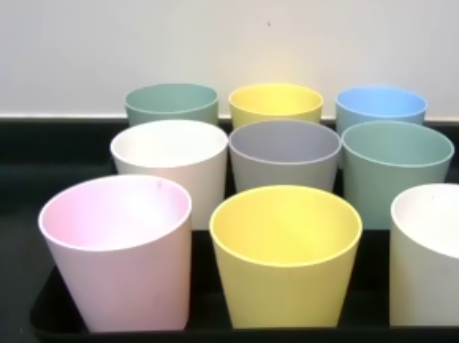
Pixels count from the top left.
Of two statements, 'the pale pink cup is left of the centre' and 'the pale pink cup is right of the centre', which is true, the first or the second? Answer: the first
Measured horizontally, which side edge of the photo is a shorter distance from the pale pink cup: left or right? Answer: left
